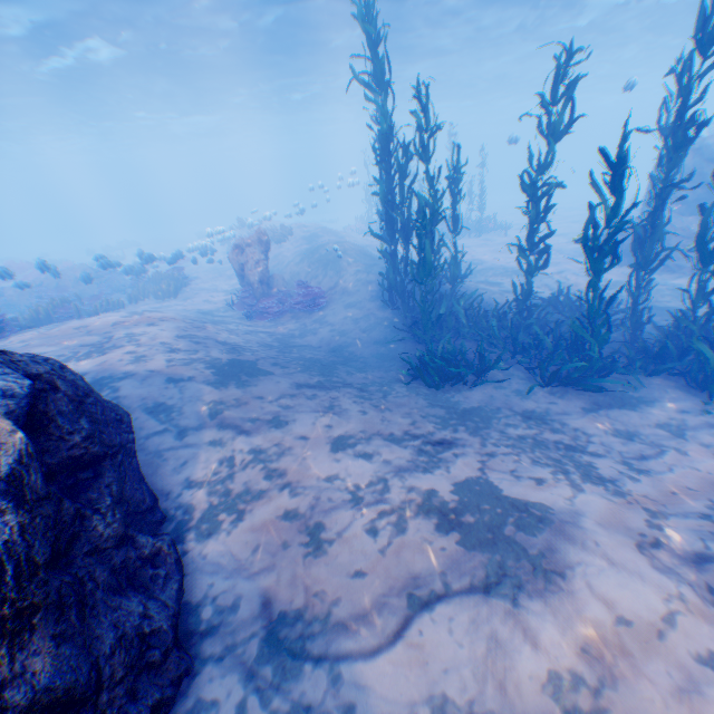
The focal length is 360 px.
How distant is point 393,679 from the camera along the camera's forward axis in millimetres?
2645

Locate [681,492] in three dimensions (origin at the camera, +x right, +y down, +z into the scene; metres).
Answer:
(4.04, 1.69, 4.45)

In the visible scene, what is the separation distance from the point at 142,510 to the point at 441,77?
43.2m

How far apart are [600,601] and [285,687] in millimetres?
2587

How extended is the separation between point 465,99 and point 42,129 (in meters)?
49.4

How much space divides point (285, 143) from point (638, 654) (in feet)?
267

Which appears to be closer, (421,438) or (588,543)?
(588,543)

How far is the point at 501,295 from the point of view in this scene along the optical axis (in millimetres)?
12086

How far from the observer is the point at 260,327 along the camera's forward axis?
12.1m

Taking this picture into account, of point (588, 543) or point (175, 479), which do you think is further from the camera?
point (175, 479)

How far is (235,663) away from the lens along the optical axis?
9.34 ft

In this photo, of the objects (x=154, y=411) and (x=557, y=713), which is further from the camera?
(x=154, y=411)

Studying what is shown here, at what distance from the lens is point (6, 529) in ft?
6.84

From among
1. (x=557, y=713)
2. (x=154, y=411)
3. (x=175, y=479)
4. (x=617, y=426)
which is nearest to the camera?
(x=557, y=713)

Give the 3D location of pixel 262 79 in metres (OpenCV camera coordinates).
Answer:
(-7.79, -22.91, 29.50)

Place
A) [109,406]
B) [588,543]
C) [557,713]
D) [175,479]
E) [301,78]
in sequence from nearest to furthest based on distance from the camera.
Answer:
[557,713] → [588,543] → [109,406] → [175,479] → [301,78]

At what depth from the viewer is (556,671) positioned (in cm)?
259

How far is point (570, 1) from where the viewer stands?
69.3ft

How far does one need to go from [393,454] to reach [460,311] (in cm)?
601

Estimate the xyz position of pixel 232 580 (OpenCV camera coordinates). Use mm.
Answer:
(-1205, 2166, 3457)

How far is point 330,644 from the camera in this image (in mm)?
2863

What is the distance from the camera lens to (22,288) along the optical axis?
42.9 feet

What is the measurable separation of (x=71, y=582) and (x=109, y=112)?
4602cm
